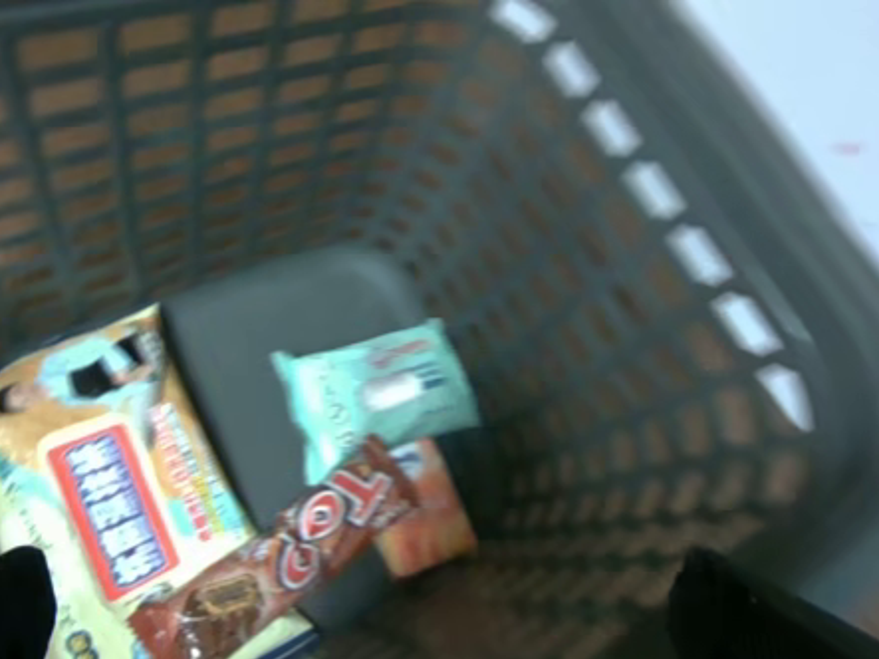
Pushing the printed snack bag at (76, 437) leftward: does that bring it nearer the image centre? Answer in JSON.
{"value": "no"}

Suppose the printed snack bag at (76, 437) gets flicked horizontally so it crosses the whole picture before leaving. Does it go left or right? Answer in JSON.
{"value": "right"}

